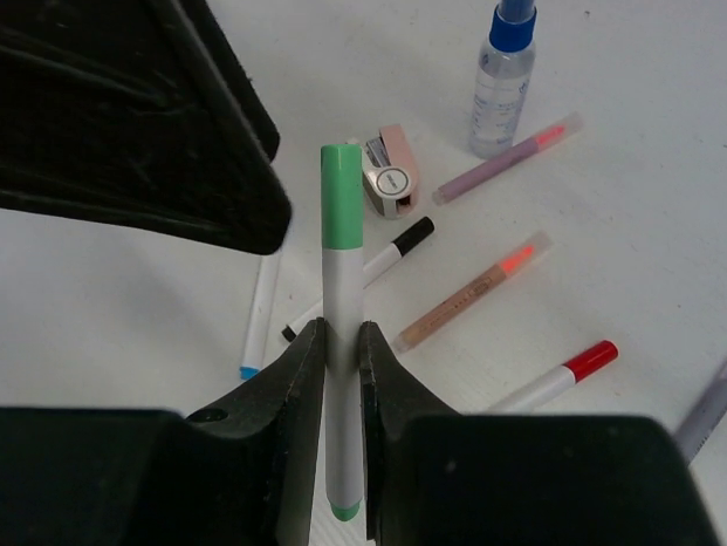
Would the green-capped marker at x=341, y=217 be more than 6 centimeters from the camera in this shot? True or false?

True

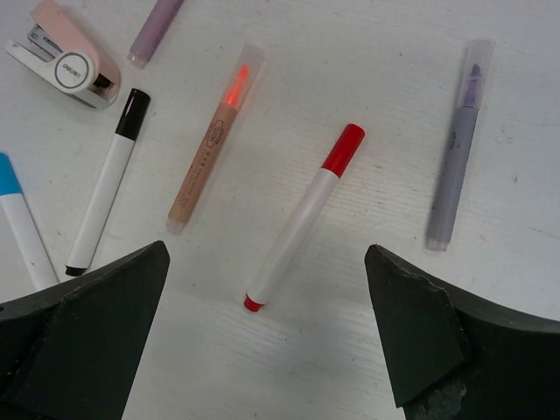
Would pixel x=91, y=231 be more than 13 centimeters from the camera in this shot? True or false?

True

